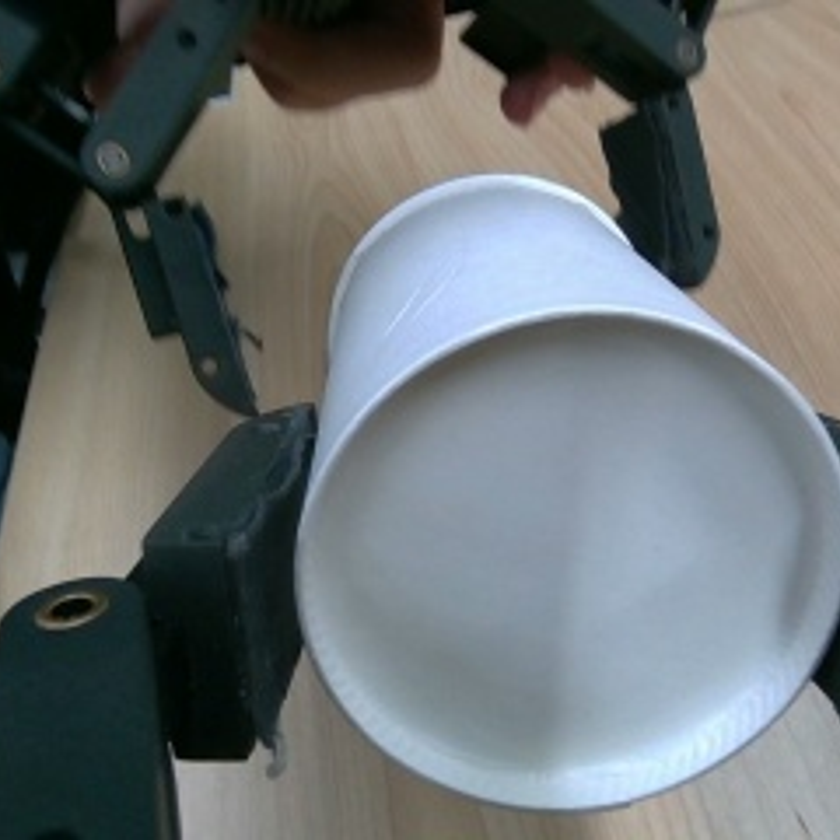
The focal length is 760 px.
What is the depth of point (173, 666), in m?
0.070
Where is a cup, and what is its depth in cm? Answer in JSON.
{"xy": [575, 537], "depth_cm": 7.6}
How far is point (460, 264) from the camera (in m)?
0.087
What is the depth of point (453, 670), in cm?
7.9
